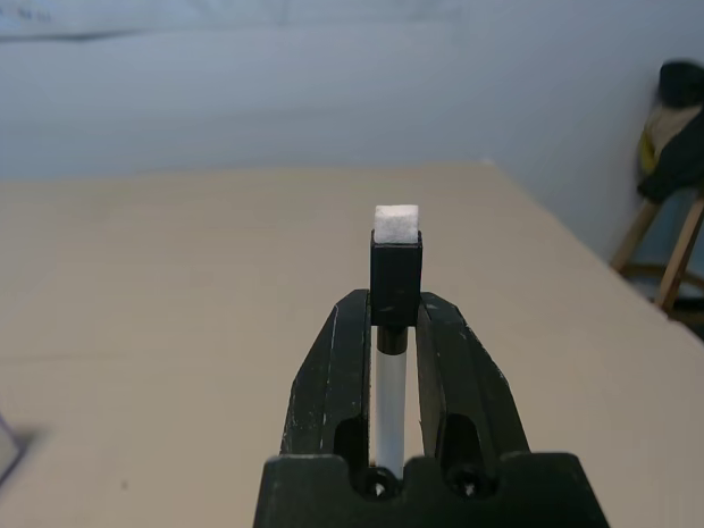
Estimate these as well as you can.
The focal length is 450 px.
<question>How far into the scene is the surface at (483, 365), counting from the camera?</question>
<answer>I'd estimate 9.3 centimeters.</answer>
<question>How much distance separates the camera from the surface at (692, 210)?</question>
<answer>Looks like 127.6 centimeters.</answer>
<question>Where along the depth axis is the surface at (461, 134), counting from the camera?</question>
<answer>It's 134.9 centimeters away.</answer>
<question>Give me the range from the camera to the surface at (644, 127).</question>
<answer>That's 135.7 centimeters.</answer>
<question>So how far away from us is the surface at (545, 391) in this picture?</question>
<answer>Somewhere near 39.3 centimeters.</answer>
<question>How far would I have to move to get from the surface at (343, 479) to the surface at (692, 210) in a straight line?</question>
<answer>156.5 centimeters or so.</answer>
<question>I'd like the distance from the camera to the surface at (84, 454).</question>
<answer>Roughly 34.4 centimeters.</answer>
